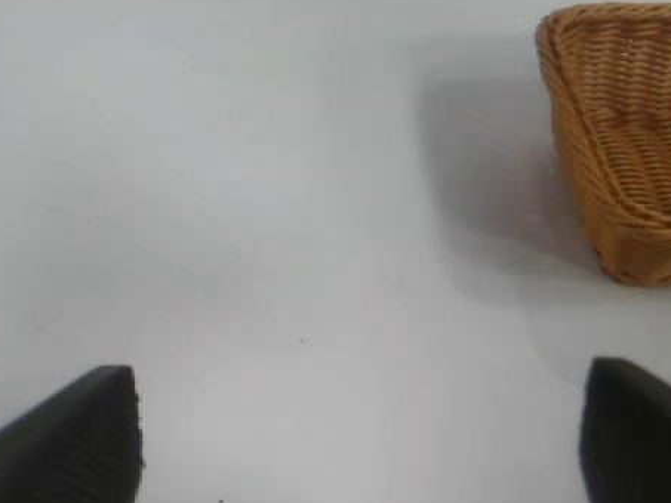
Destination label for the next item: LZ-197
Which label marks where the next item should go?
LZ-197
What depth does the camera see the basket at (627, 201) at?
The basket at (627, 201) sits 385 mm from the camera.
What depth does the camera see pixel (615, 122) at?
Pixel (615, 122) sits 522 mm from the camera.
Between pixel (242, 132) and pixel (194, 494), which is nearer the lens?
Comparing pixel (194, 494) and pixel (242, 132), the smaller distance from the camera belongs to pixel (194, 494).
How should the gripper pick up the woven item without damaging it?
Grip it gently by its rim and avoid squeezing hard, so the weave doesn't bend or crack.
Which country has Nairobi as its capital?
Kenya
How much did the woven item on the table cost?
I can't tell its price from the photo.
distance from camera to pixel (3, 237)?
From the lens, pixel (3, 237) is about 467 mm away.
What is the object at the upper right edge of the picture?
A brown woven basket
